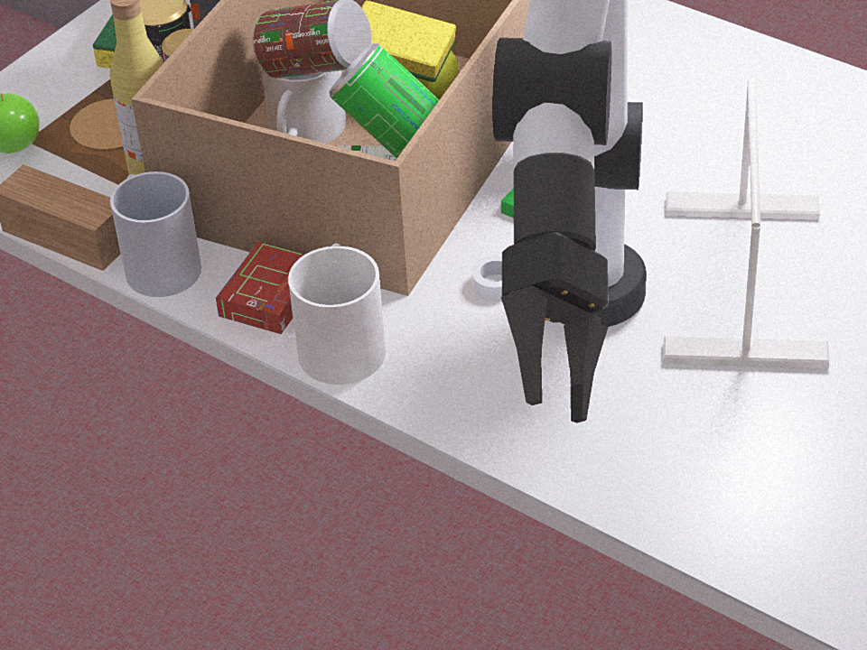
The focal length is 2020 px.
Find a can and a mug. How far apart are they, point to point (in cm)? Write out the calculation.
Can: at (383, 98), depth ≈ 204.1 cm
Mug: at (339, 329), depth ≈ 192.7 cm
Offset in the image plane ≈ 23.6 cm
Depth offset = 204.1 − 192.7 = 11.4 cm
Total distance = √(offset in the image plane² + depth offset²) = √(23.6² + 11.4²) = 26.2 cm
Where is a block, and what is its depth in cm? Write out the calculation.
Pixel: (59, 217)
Opposite edges: (48, 248), (74, 184)
Span in the image = √((74 − 48)² + (248 − 184)²) = 69 px
True span ≈ 7.3 cm
Depth = focal length × true span ÷ span in the image = 2020 × 7.3 ÷ 69 = 213.7 cm
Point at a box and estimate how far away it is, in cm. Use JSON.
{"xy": [260, 289], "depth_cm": 204.3}
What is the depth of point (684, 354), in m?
1.97
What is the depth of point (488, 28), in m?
2.31
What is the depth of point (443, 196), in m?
2.09
